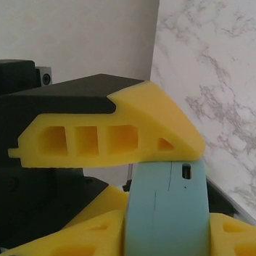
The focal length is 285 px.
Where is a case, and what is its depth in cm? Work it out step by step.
Location: (166, 230)
Edges: (124, 223), (209, 223)
Size in pixels = 209 - 124 = 85 px
True size ~ 2.4 cm
Distance = focal length * true size / size in pixels = 285 * 2.4 / 85 = 8.0 cm
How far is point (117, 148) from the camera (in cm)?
9.6
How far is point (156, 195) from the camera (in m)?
0.086
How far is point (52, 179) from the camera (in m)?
0.139
